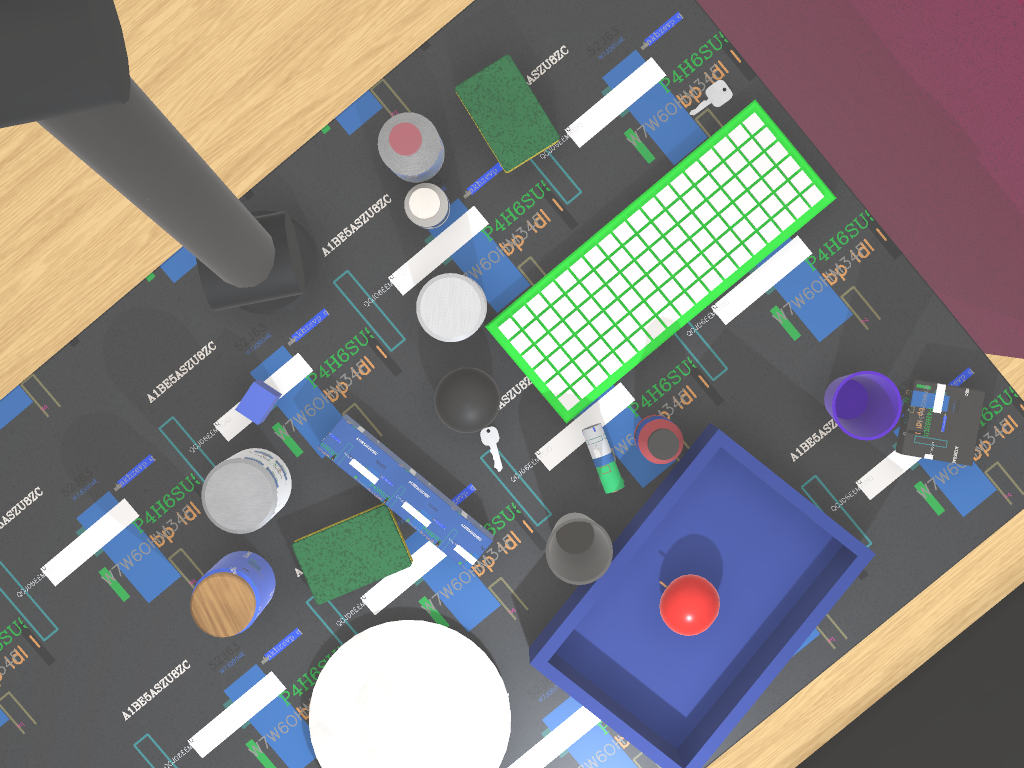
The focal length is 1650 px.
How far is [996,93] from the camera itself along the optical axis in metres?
1.59

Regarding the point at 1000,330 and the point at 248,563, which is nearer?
the point at 248,563

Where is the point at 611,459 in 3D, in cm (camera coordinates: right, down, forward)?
(10.2, 7.7, 169.2)

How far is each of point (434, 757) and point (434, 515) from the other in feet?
0.86

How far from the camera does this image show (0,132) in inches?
96.99

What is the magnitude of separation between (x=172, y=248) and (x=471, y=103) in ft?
3.09

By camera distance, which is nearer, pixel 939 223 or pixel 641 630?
pixel 641 630

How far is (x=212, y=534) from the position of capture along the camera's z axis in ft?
5.63

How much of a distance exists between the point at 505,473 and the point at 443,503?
0.08 metres

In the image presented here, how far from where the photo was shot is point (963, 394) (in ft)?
5.50

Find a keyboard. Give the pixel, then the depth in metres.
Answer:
[660,261], 1.685 metres

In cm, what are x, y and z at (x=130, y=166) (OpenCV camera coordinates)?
(-25.3, -14.4, 109.5)

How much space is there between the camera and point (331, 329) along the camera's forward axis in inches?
67.04

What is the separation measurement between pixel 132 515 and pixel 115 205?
2.884 ft

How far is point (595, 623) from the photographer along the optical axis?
1.72m

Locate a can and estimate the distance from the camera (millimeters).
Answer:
[246,490], 1602 millimeters

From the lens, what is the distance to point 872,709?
8.186ft

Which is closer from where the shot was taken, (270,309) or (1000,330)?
(270,309)

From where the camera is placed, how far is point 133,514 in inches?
67.49
